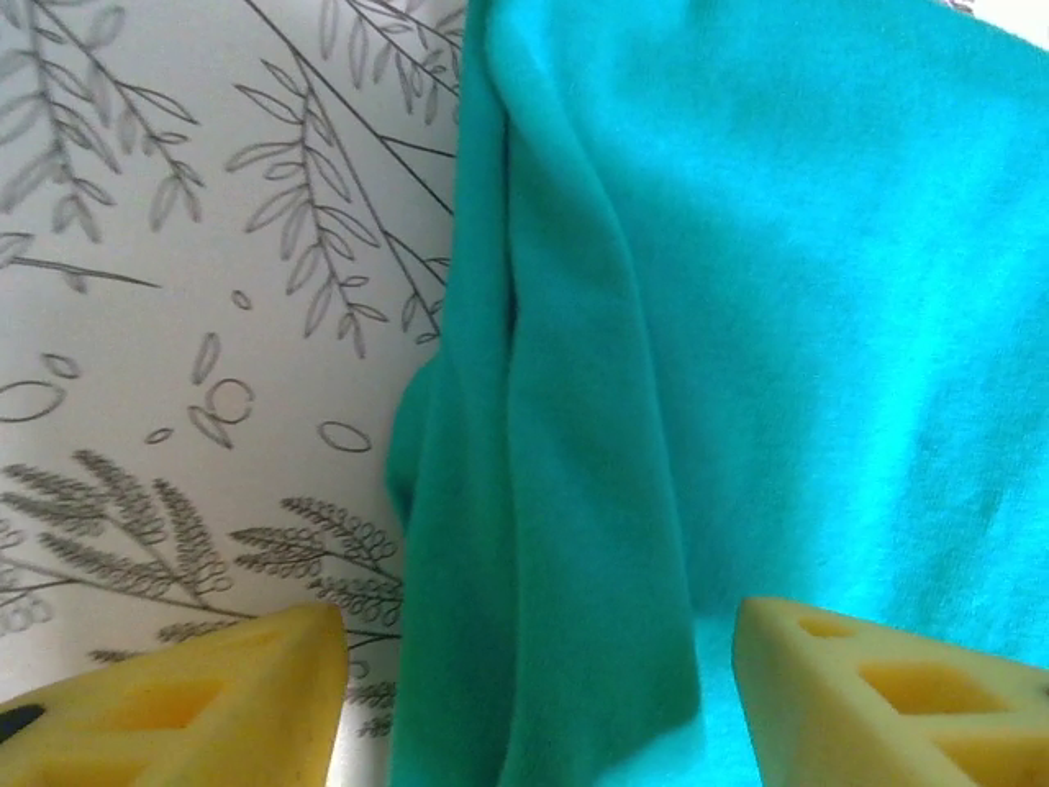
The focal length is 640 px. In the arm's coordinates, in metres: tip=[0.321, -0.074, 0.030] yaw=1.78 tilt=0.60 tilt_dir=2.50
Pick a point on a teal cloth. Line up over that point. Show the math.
Teal cloth: pixel (741, 364)
Going straight down, the gripper lands at: (542, 628)
Offset right in the picture ~ 0.025 m
Offset up in the picture ~ 0.038 m
Picture right, in the arm's axes = (cos(yaw), sin(yaw)) = (cos(1.78), sin(1.78)) = (-0.208, 0.978)
Picture up, in the arm's axes = (-sin(yaw), cos(yaw)) = (-0.978, -0.208)
Move = offset right * picture right + offset up * picture up = 0.025 * (-0.208, 0.978) + 0.038 * (-0.978, -0.208) = (-0.042, 0.017) m
New position = tip + move = (0.321, -0.074) + (-0.042, 0.017) = (0.279, -0.057) m
Distance to move = sqrt((-0.042)**2 + 0.017**2) = 0.045 m
Already lined up (within 0.02 m)? 0.045 >= 0.02, so no
